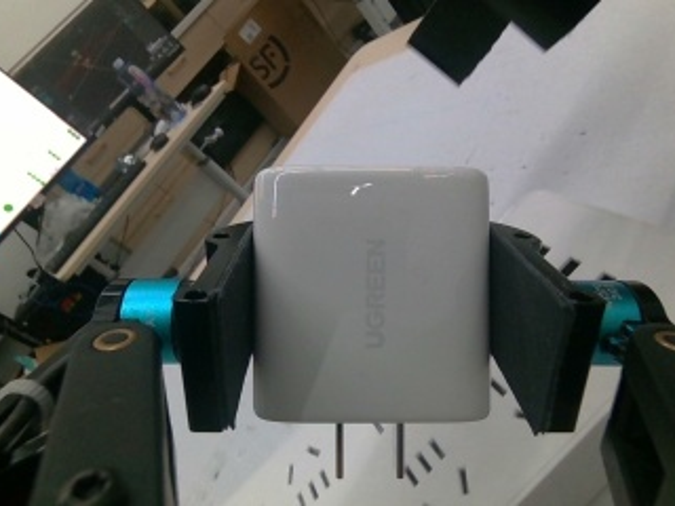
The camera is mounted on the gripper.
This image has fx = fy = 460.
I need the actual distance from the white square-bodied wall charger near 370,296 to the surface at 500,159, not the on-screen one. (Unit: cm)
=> 21.5 cm.
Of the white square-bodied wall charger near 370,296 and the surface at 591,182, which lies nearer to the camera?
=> The white square-bodied wall charger near 370,296.
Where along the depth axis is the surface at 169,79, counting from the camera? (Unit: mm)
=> 2447 mm.
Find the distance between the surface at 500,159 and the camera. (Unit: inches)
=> 10.9 in.
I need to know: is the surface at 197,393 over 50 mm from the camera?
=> Yes.
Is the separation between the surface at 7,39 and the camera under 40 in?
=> No.
